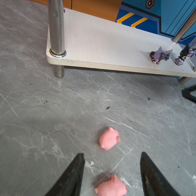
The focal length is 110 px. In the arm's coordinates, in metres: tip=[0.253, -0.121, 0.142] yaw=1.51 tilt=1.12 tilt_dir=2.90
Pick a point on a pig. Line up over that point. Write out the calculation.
Pig: pixel (112, 186)
Where the gripper would land: (84, 170)
Error right in the picture: about 0.040 m
Error up in the picture: about -0.022 m
Picture right, in the arm's axes = (cos(yaw), sin(yaw)) = (cos(1.51), sin(1.51)) = (0.061, 0.998)
Picture up, in the arm's axes = (-sin(yaw), cos(yaw)) = (-0.998, 0.061)
Move = error right * picture right + error up * picture up = 0.040 * (0.061, 0.998) + (-0.022) * (-0.998, 0.061) = (0.024, 0.039) m
Goal = tip + move = (0.253, -0.121) + (0.024, 0.039) = (0.277, -0.082) m
Distance to move = sqrt(0.024^2 + 0.039^2) = 0.046 m
Lined up before moving (within 0.02 m)? 0.046 >= 0.02, so no
